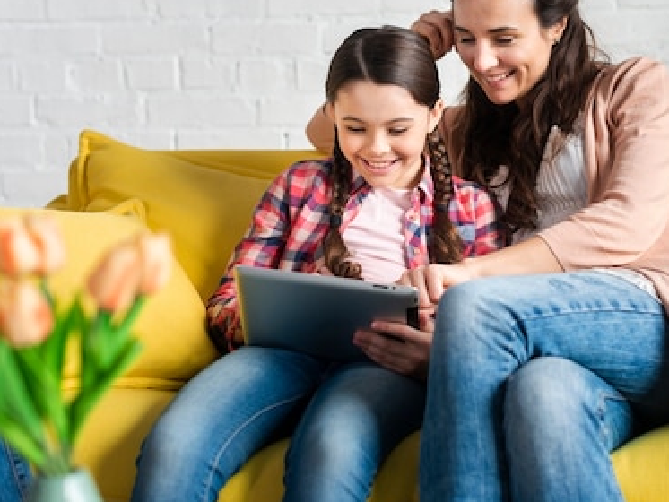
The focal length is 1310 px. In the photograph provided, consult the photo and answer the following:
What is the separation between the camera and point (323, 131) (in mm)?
2257

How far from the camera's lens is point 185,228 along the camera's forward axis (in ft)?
7.57

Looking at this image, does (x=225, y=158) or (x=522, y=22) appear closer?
(x=522, y=22)

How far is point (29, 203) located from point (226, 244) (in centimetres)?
98

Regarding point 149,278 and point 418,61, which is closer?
point 149,278

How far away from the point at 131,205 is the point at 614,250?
2.84 ft

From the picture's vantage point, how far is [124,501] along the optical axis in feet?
5.94

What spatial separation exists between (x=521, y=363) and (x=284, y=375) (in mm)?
357

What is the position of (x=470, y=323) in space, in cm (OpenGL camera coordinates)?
(17, -9, -167)

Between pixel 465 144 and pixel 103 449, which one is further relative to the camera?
pixel 465 144

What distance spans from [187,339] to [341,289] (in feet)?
1.28

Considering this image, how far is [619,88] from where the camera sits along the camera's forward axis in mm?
2048

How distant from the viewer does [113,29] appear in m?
3.04

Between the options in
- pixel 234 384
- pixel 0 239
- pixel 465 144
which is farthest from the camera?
pixel 465 144

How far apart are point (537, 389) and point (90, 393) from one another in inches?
32.2

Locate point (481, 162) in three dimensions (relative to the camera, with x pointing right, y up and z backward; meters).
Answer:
(0.24, 0.15, -2.17)

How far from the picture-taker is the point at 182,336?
2.06 m

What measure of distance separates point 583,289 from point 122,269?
103 cm

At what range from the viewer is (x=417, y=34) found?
2.10 metres

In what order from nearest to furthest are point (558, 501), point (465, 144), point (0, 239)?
point (0, 239) < point (558, 501) < point (465, 144)

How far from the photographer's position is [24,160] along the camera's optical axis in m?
3.10

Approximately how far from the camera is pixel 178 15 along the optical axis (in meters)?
3.01

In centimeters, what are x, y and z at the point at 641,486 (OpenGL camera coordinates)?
(39, -30, -165)
